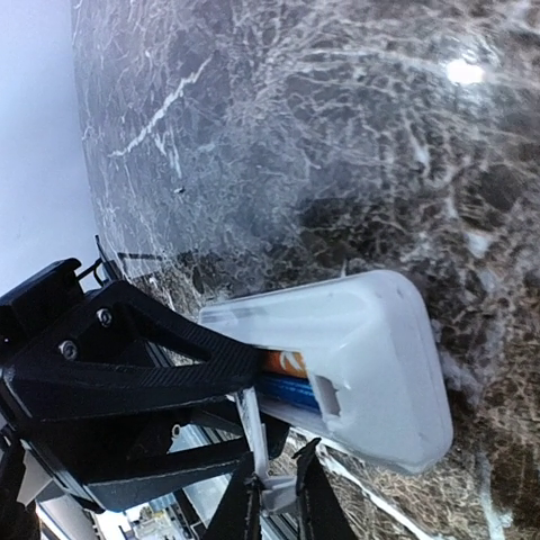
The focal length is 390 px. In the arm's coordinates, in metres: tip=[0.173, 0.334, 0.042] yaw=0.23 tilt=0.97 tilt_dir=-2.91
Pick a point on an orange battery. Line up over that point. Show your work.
Orange battery: at (285, 362)
Going straight down, the gripper lands at: (278, 466)
Gap right in the picture ≈ -0.020 m
Gap up in the picture ≈ 0.015 m
Picture right, in the arm's axes = (cos(yaw), sin(yaw)) = (cos(0.23), sin(0.23)) = (0.974, 0.228)
Picture up, in the arm's axes = (-sin(yaw), cos(yaw)) = (-0.228, 0.974)
Move = gap right * picture right + gap up * picture up = -0.020 * (0.974, 0.228) + 0.015 * (-0.228, 0.974) = (-0.023, 0.010) m
Target = tip + move = (0.173, 0.334) + (-0.023, 0.010) = (0.150, 0.344) m
Distance to move = sqrt((-0.023)^2 + 0.010^2) = 0.025 m
Lined up before moving (within 0.02 m)? 0.025 >= 0.02, so no
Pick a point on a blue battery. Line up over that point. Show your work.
Blue battery: at (290, 390)
Going straight down, the gripper lands at: (278, 466)
Gap right in the picture ≈ -0.017 m, after correcting for the viewing angle (in raw pixels, the point is right of the landing spot)
Gap up in the picture ≈ 0.006 m
Picture right, in the arm's axes = (cos(yaw), sin(yaw)) = (cos(0.23), sin(0.23)) = (0.974, 0.228)
Picture up, in the arm's axes = (-sin(yaw), cos(yaw)) = (-0.228, 0.974)
Move = gap right * picture right + gap up * picture up = -0.017 * (0.974, 0.228) + 0.006 * (-0.228, 0.974) = (-0.018, 0.002) m
Target = tip + move = (0.173, 0.334) + (-0.018, 0.002) = (0.155, 0.336) m
Distance to move = sqrt((-0.018)^2 + 0.002^2) = 0.018 m
Lined up before moving (within 0.02 m)? 0.018 < 0.02, so yes
